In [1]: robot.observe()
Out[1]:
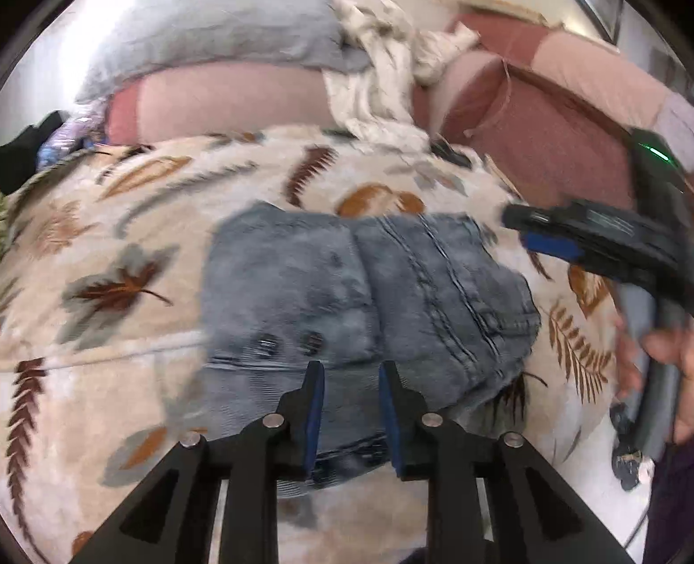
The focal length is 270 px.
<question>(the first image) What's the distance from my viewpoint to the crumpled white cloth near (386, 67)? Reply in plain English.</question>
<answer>The image puts the crumpled white cloth near (386, 67) at a depth of 0.480 m.</answer>
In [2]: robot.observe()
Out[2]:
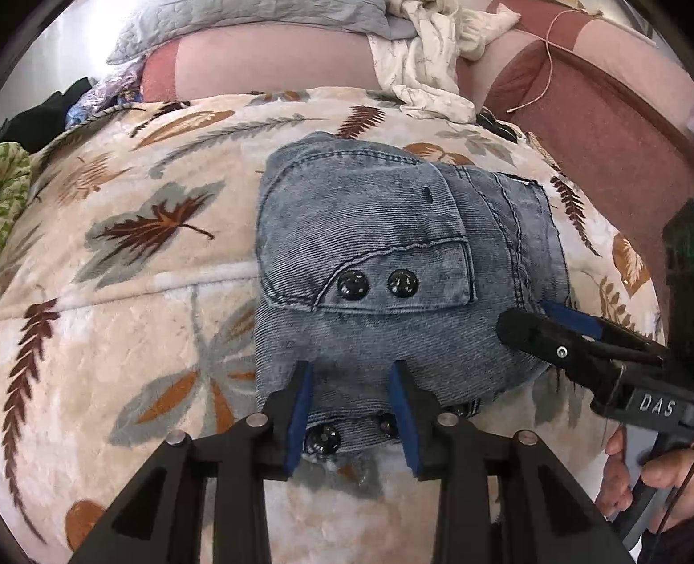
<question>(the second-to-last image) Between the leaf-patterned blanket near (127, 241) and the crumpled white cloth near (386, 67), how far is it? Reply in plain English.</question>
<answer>The leaf-patterned blanket near (127, 241) lies at a distance from the crumpled white cloth near (386, 67) of about 0.608 m.</answer>
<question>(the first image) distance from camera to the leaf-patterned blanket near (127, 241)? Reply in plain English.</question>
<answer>The camera's distance to the leaf-patterned blanket near (127, 241) comes out to 0.244 m.</answer>
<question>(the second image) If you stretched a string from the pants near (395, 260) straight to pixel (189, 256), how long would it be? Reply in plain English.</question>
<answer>Pixel (189, 256) lies at a distance from the pants near (395, 260) of about 0.153 m.</answer>
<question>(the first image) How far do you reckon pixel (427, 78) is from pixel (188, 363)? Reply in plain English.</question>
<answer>The real-world distance between pixel (427, 78) and pixel (188, 363) is approximately 0.830 m.</answer>
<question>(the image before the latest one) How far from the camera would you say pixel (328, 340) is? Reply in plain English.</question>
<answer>The camera sees pixel (328, 340) at a depth of 0.146 m.</answer>
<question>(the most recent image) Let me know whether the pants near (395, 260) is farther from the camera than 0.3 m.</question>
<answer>nope</answer>
